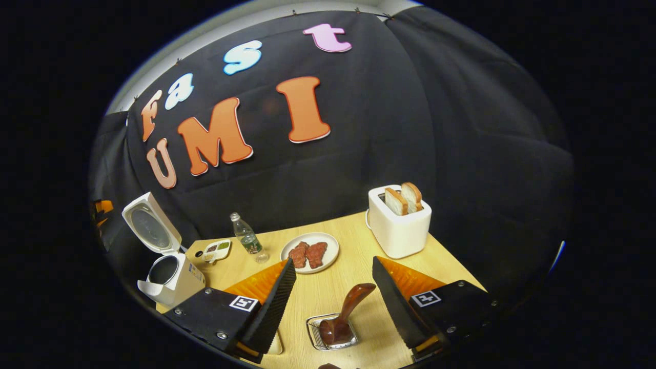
What distance is point (x=346, y=159) from the camera at? A rough figure will do. Tell me briefly. -> 69 centimetres.
Guess how far point (x=203, y=118) is from the lens. A rough figure will do. Answer in a sentence. -> Its depth is about 50 centimetres.
Based on this photo, what's the distance between point (x=203, y=118) and point (x=418, y=211)? A rough figure will do. Tell me briefly. -> Estimated: 90 centimetres.
Say the depth of point (x=206, y=166). A rough figure will do. Tell me briefly. -> Approximately 60 centimetres.
Tell me if point (x=418, y=211) is nearer to the camera than 53 centimetres. -> Yes
From where this photo was taken, how far away is point (x=413, y=90)? A rough figure will do. Tell me briefly. -> Roughly 57 centimetres.
Depth reading at point (x=234, y=98)? A rough figure will do. Tell me briefly. -> Roughly 50 centimetres.
